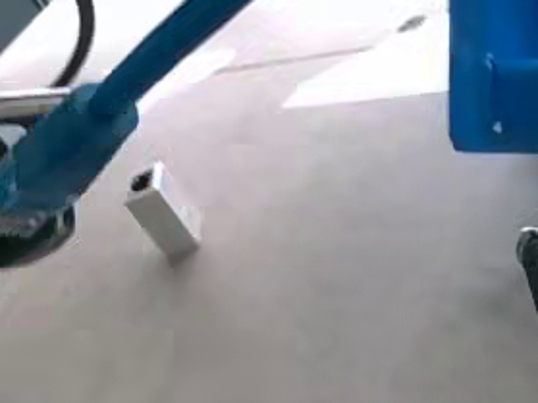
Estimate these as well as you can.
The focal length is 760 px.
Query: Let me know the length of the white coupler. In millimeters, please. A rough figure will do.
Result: around 41 mm
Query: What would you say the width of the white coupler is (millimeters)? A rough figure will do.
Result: around 23 mm
